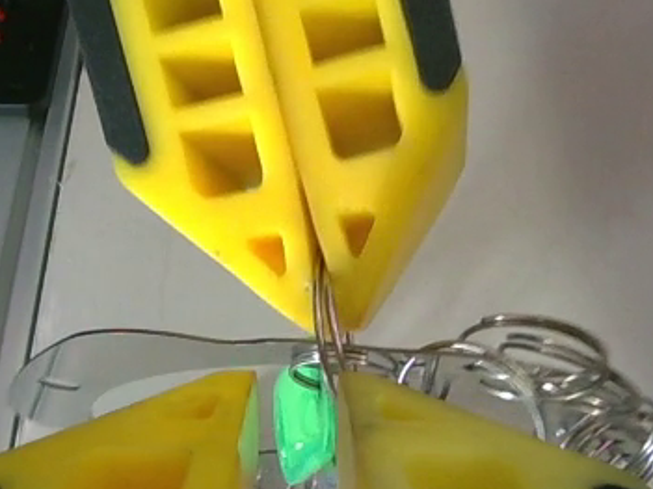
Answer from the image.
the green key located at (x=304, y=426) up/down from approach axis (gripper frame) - down: 2.3 cm
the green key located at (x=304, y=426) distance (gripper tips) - 2.9 cm
